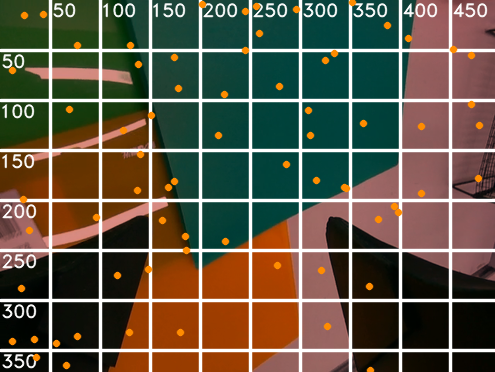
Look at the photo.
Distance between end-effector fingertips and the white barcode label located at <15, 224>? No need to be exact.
137 millimeters

